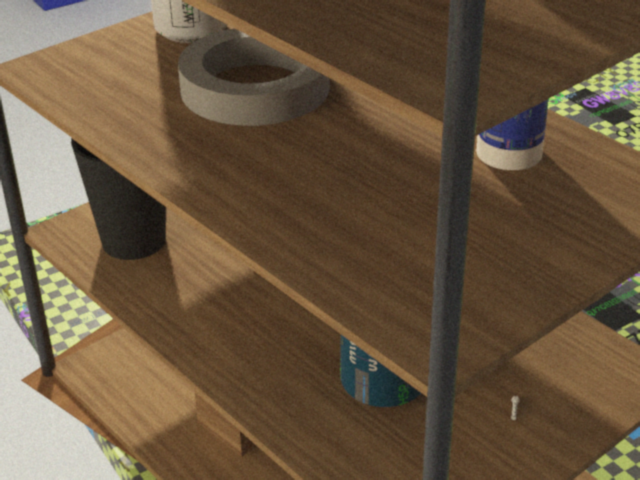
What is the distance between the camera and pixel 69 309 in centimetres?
112.9

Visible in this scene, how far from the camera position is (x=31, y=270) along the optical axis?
976 millimetres

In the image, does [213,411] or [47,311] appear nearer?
[213,411]

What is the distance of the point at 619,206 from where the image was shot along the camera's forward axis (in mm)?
702

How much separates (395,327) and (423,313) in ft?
0.07

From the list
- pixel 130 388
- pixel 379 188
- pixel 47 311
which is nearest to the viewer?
pixel 379 188

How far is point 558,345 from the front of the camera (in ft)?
2.72

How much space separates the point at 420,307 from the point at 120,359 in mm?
501

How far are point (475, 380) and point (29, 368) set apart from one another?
62.52 inches

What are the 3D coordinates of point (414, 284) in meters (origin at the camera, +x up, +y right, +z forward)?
(-0.025, 0.054, 0.641)

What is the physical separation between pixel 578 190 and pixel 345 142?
0.528ft

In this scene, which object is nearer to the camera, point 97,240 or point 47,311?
point 97,240

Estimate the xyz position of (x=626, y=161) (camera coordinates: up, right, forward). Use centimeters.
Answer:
(5.2, 20.4, 74.4)

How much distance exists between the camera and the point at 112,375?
103.8 centimetres

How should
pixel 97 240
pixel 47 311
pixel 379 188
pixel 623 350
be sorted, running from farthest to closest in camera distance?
pixel 47 311 > pixel 97 240 > pixel 623 350 > pixel 379 188

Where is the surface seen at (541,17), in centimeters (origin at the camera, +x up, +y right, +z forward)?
(11.2, 11.2, 56.5)

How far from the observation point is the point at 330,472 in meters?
0.73

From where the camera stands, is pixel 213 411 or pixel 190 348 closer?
pixel 190 348

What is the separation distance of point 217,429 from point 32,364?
117.2 centimetres

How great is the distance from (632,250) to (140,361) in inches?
21.13

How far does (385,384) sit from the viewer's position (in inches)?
29.88

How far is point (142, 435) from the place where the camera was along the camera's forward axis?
975 millimetres

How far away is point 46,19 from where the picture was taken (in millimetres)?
3255
